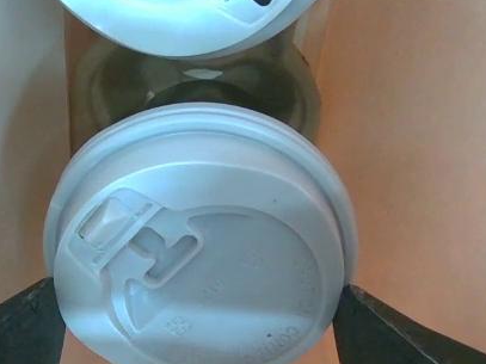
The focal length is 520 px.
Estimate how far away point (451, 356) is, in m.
0.09
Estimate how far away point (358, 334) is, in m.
0.12
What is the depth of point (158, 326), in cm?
14.0
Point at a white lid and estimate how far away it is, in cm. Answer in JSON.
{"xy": [198, 235], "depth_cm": 12.6}
